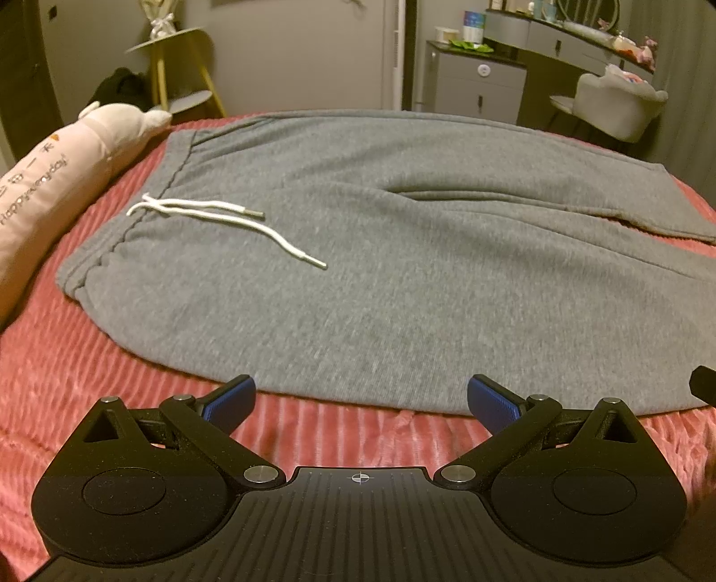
the pink ribbed bedspread at (97, 365) ↔ the white drawstring at (215, 215) distance: 19.5 cm
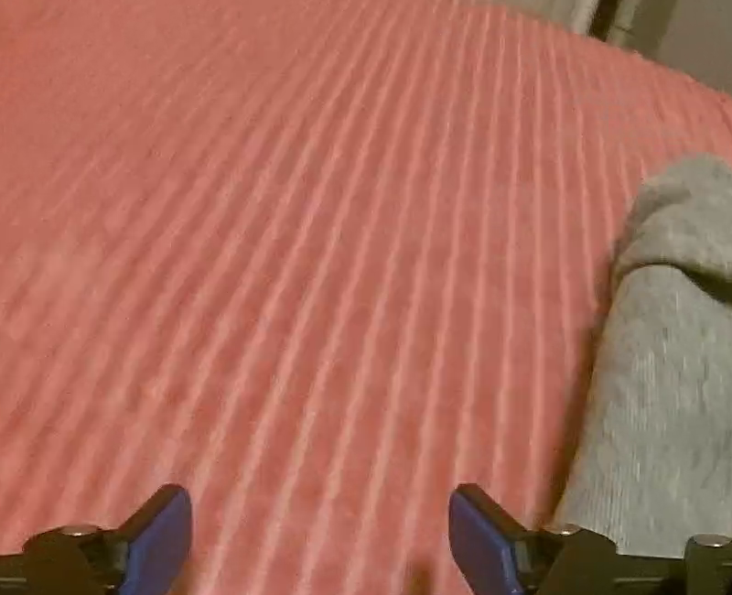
the surface at (144, 478) ↔ the surface at (74, 29) distance: 33.7 cm
